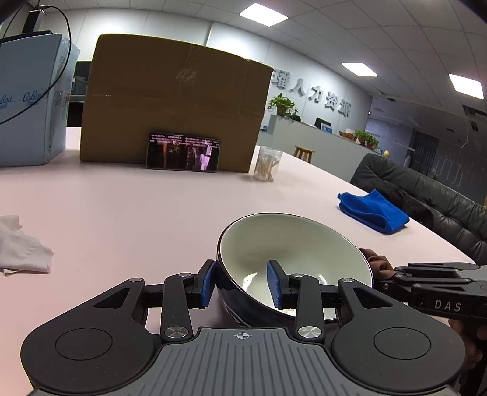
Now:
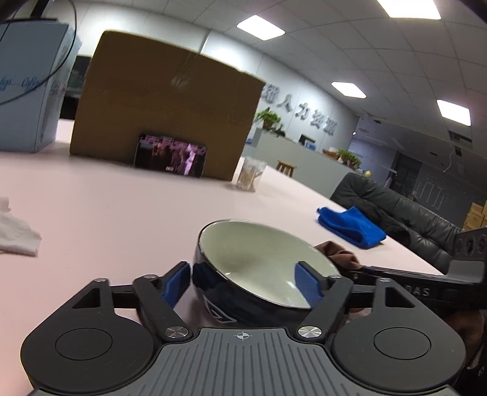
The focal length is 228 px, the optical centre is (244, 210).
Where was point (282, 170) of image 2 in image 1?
[300, 155]
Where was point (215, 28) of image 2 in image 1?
[218, 19]
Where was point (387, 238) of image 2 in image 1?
[410, 220]
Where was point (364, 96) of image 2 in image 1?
[376, 75]
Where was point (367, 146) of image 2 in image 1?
[384, 125]
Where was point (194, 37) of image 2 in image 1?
[198, 30]
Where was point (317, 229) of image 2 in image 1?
[340, 216]
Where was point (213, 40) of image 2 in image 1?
[217, 32]
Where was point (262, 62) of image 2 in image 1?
[269, 49]
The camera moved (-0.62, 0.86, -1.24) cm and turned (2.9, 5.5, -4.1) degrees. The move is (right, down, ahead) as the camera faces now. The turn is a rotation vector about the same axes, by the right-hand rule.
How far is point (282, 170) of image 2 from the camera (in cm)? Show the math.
Same point in image 1: (300, 155)
Lens distortion: small
Without the rotation = (300, 155) rotated by (-2.9, -5.5, 4.1) degrees = (280, 171)
Parallax in x = 280 - 282 = -2 px, too small to triangulate
Depth ~ 310.3 cm
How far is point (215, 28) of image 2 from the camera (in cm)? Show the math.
Same point in image 1: (218, 19)
Lens distortion: too large to triangulate
Depth ~ 314.6 cm
